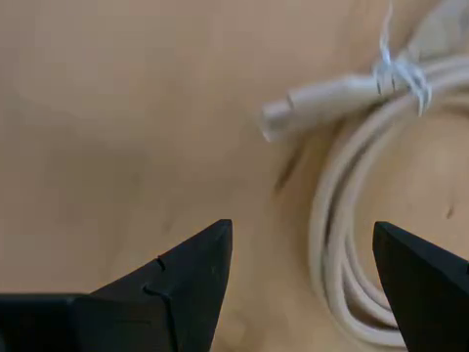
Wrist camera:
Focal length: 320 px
> how much further does the gripper need to advance to be level with the coil near (333, 225)
Answer in centimetres. Digits only.
2
> Does aligning the hand with the coil near (333, 225) involve moving right? Reply YES or NO.
YES
